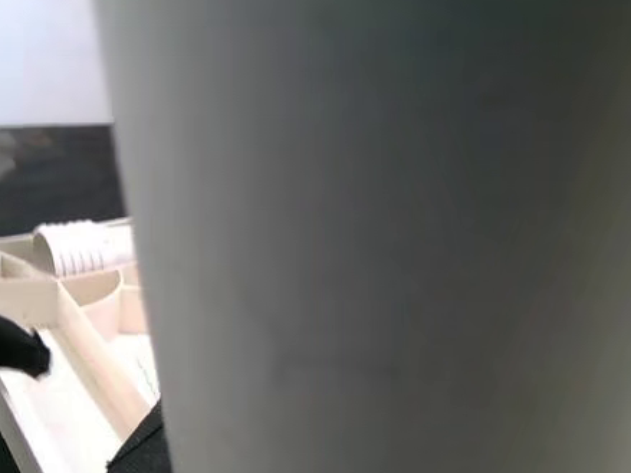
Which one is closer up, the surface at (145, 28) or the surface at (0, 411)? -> the surface at (145, 28)
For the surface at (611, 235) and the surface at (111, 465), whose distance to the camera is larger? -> the surface at (111, 465)
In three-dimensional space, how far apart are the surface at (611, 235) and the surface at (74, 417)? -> about 27.2 cm
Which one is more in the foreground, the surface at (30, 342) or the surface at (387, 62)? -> the surface at (387, 62)
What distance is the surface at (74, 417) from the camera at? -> about 26.4 cm
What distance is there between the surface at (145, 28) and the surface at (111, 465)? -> about 5.3 cm
